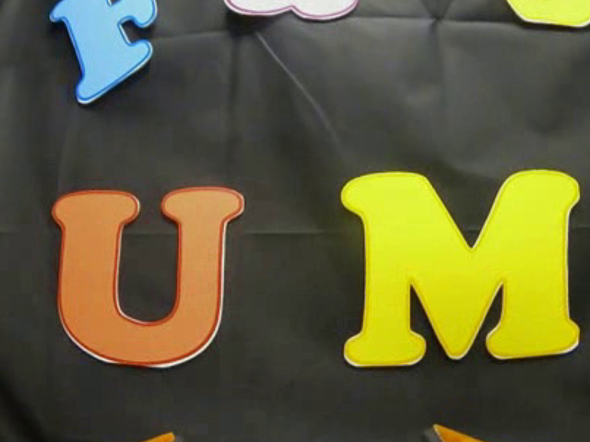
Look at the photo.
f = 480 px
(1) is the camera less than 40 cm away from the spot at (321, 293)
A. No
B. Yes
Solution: A
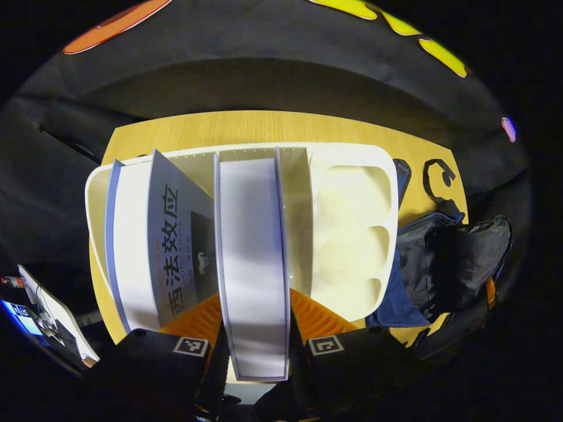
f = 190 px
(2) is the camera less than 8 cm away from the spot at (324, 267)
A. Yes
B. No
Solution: B
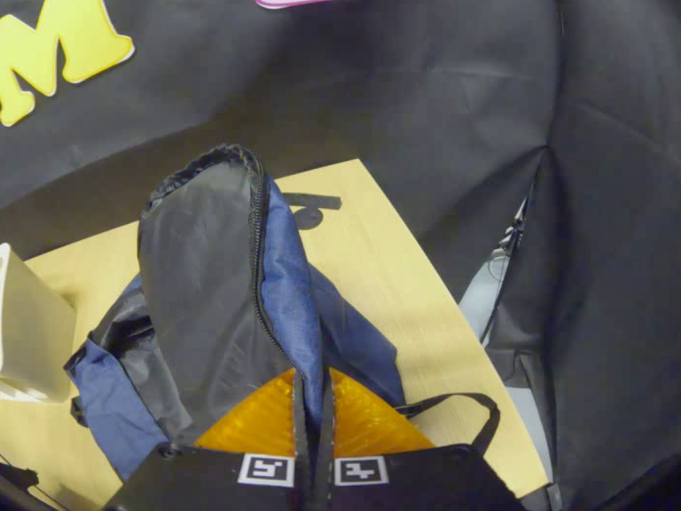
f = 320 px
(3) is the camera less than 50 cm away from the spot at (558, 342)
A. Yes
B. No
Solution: B
